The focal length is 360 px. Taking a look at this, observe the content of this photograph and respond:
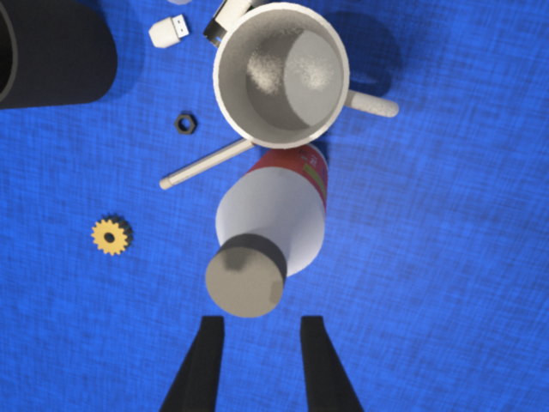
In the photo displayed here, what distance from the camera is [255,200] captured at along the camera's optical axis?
6.42 inches

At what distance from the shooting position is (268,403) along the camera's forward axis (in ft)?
1.28

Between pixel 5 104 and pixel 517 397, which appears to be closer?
pixel 5 104

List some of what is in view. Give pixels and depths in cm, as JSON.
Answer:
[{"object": "battery", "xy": [228, 17], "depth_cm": 25.0}, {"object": "mug", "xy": [286, 77], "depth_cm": 27.7}, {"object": "plug", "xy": [169, 31], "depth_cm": 27.5}, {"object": "nut", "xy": [180, 127], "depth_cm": 30.2}, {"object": "pencil", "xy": [206, 163], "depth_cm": 30.4}, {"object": "bottle", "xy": [269, 219], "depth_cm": 15.4}]

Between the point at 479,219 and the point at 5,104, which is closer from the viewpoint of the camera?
the point at 5,104

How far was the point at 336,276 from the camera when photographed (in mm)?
329

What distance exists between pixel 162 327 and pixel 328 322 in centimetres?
17.6

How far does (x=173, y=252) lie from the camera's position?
0.35m

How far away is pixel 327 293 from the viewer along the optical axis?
0.34m

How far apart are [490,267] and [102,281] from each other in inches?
14.59

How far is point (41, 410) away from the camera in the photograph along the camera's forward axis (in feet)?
1.49

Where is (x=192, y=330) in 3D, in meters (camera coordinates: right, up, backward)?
(-0.086, -0.130, -0.375)

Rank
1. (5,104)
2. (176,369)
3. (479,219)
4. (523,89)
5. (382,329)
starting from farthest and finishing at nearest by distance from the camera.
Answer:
1. (176,369)
2. (382,329)
3. (479,219)
4. (523,89)
5. (5,104)

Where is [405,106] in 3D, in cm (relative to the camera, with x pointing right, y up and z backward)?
(10.1, 7.6, -27.4)

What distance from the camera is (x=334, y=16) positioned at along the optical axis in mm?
263

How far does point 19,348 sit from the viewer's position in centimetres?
42.4

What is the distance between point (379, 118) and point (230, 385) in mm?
316

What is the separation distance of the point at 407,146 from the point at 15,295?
0.44m
